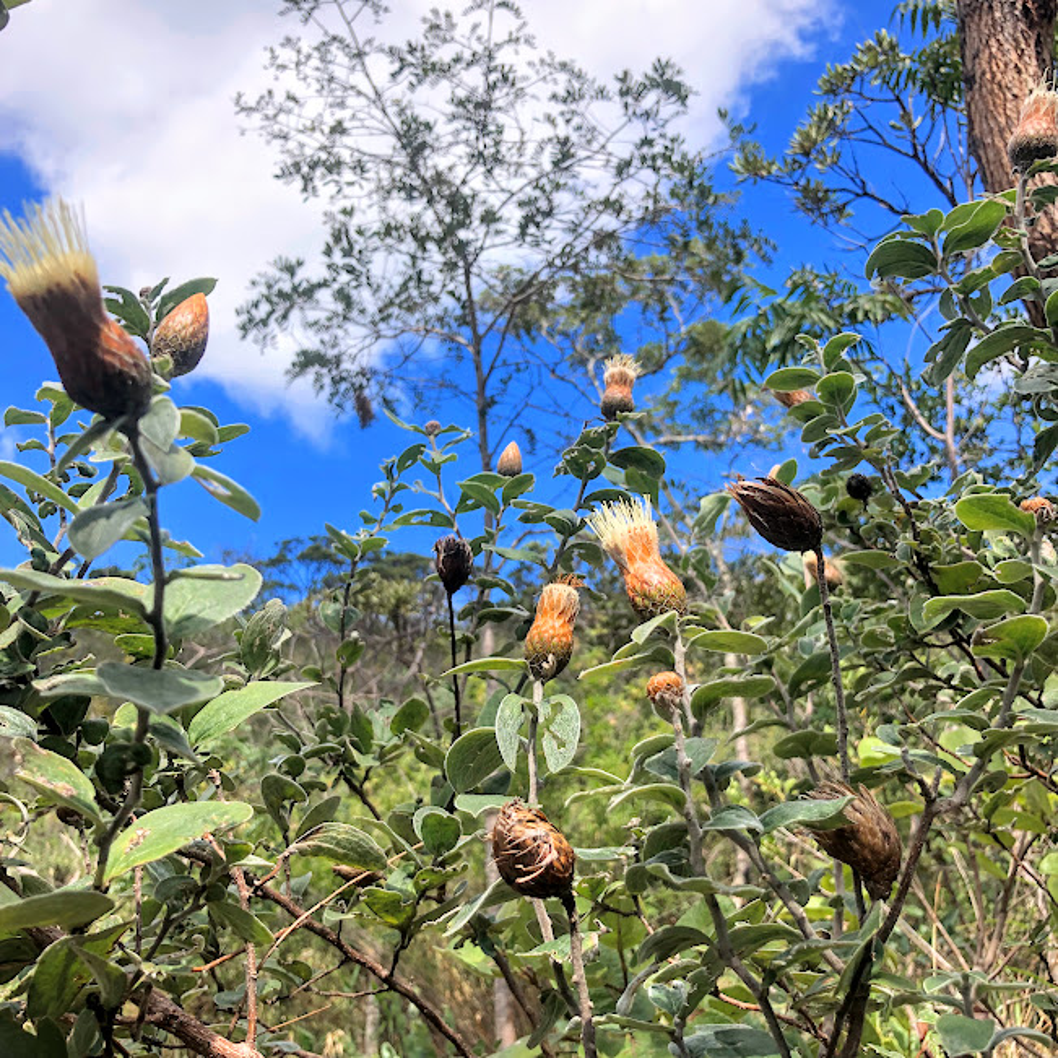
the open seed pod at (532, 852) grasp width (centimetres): 3
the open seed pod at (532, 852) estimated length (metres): 0.04
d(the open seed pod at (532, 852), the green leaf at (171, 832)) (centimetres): 13
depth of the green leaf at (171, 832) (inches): 18
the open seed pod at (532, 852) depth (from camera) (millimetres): 498
